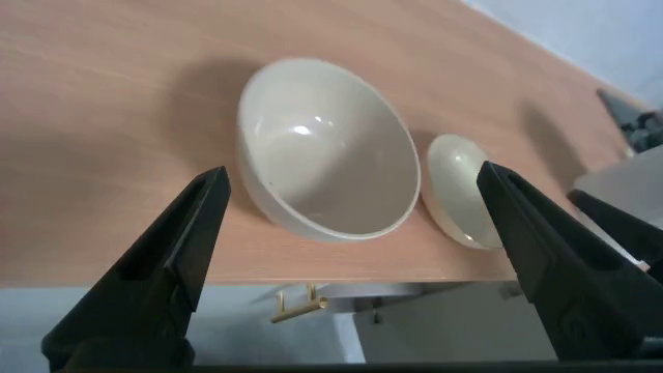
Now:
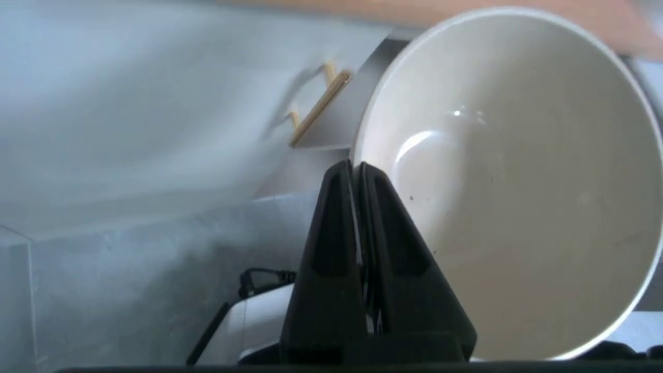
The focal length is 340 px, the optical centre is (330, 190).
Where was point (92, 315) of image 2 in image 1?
out of view
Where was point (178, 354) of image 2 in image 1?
out of view
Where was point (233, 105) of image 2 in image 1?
[221, 297]
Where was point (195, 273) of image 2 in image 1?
out of view
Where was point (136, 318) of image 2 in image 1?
out of view
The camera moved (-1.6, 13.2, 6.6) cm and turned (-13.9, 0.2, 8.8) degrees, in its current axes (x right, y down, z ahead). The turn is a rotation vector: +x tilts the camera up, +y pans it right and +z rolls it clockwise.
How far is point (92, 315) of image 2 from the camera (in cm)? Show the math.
Match in image 1: out of view, so can't triangulate
Depth ~ 71.8 cm
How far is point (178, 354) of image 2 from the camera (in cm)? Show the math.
Match in image 1: out of view, so can't triangulate
Depth ~ 77.3 cm
